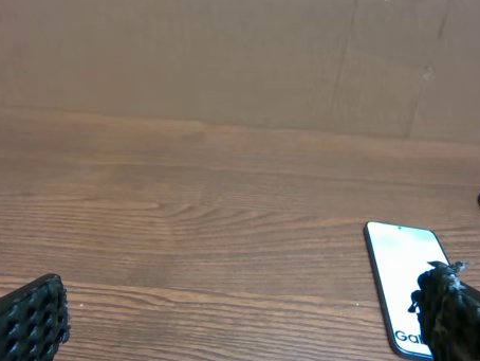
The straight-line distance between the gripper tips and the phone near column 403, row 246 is 32.0 centimeters.
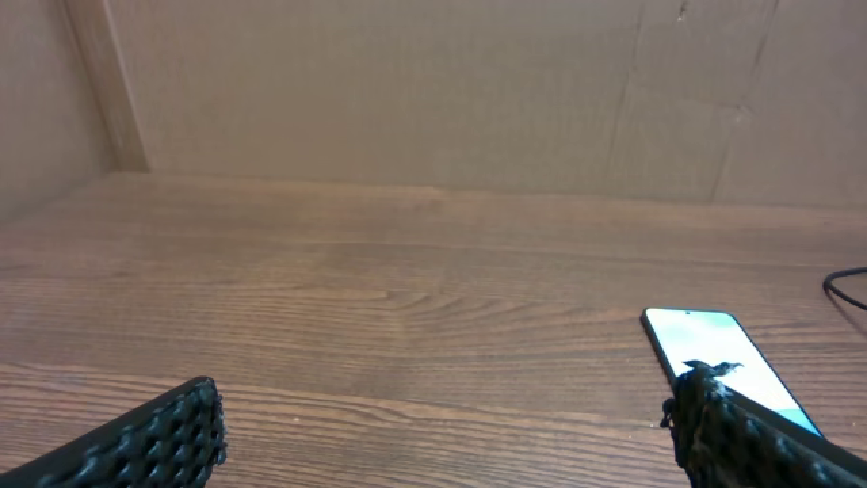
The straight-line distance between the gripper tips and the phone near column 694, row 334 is 33.4 centimeters.
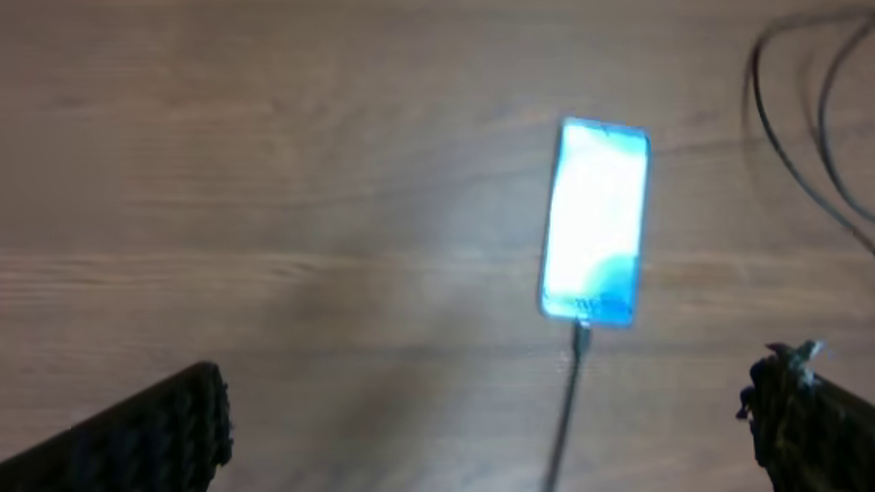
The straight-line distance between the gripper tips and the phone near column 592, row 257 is 33.0 centimeters.
